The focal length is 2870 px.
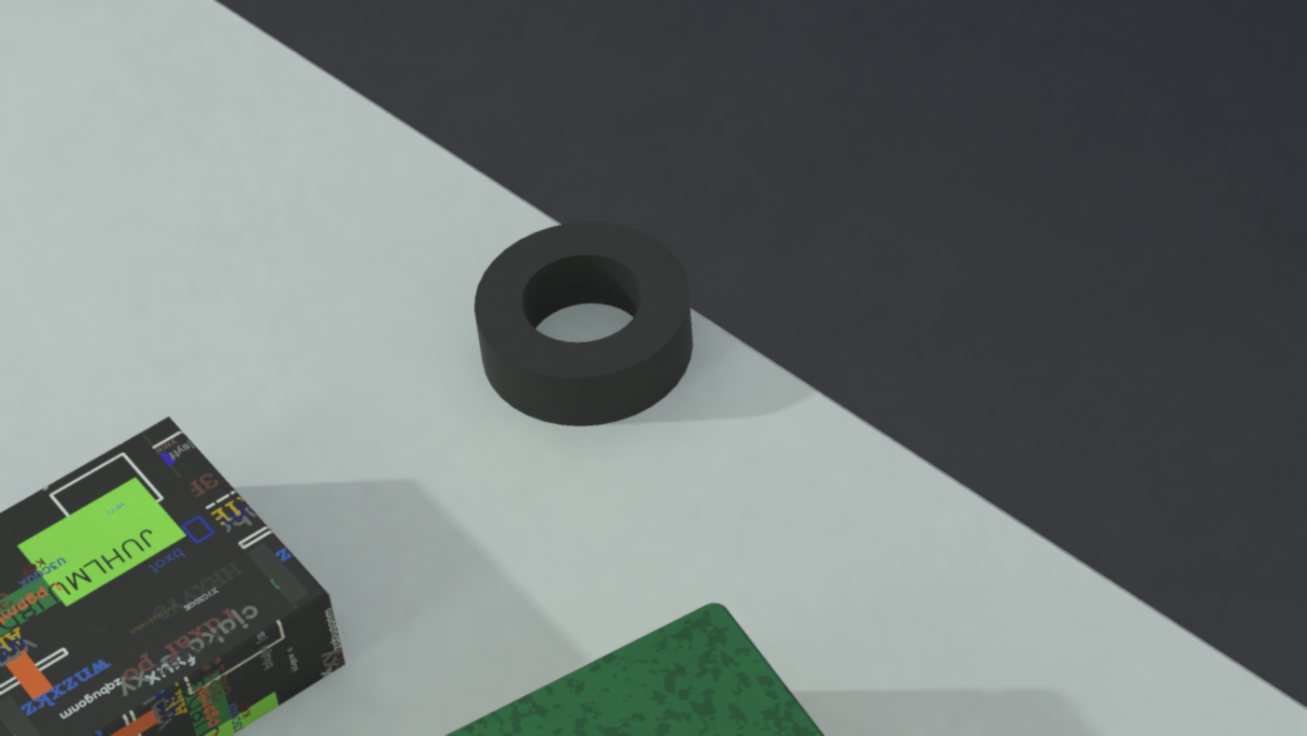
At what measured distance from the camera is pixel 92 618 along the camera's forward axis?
2.240 feet

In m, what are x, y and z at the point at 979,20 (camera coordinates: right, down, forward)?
(0.242, -0.258, 2.124)

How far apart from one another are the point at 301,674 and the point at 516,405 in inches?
4.02

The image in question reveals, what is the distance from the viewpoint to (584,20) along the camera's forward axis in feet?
7.058

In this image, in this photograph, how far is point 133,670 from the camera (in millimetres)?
672

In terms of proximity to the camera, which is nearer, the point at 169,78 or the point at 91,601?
the point at 91,601

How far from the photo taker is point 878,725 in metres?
0.684

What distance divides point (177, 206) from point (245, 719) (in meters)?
0.186

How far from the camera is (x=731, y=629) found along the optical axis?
66.1 cm

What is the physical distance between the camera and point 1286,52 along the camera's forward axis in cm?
207.9

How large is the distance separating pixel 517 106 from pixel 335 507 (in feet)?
4.496

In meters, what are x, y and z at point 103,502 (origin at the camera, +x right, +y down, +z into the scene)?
(-0.136, 0.033, 0.707)

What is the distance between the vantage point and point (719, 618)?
2.175ft

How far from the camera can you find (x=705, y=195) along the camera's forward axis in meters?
2.016

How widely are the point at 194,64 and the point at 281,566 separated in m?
0.225

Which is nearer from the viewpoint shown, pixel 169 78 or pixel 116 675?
pixel 116 675

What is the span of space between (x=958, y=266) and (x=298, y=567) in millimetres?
1304

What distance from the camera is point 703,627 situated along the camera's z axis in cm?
66.2

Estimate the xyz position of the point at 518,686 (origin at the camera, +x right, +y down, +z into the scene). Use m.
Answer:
(-0.033, 0.078, 0.698)

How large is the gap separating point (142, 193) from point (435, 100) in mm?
1285
